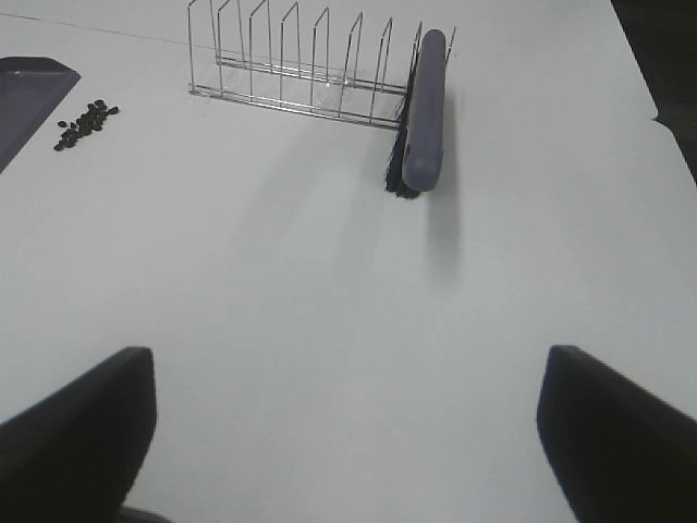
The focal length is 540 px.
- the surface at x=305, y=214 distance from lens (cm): 54.0
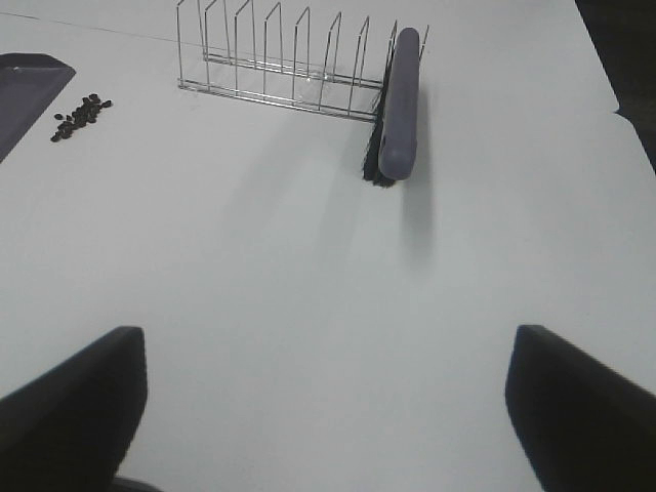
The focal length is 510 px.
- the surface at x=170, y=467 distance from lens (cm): 35.0
